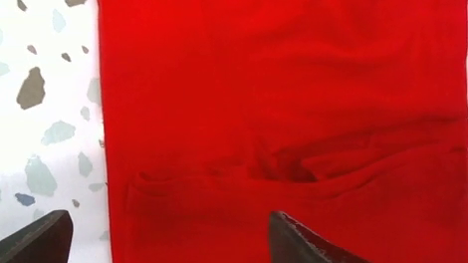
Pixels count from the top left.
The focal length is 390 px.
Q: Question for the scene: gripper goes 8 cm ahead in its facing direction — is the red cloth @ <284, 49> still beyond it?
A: yes
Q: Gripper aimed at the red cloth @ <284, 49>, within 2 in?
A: no
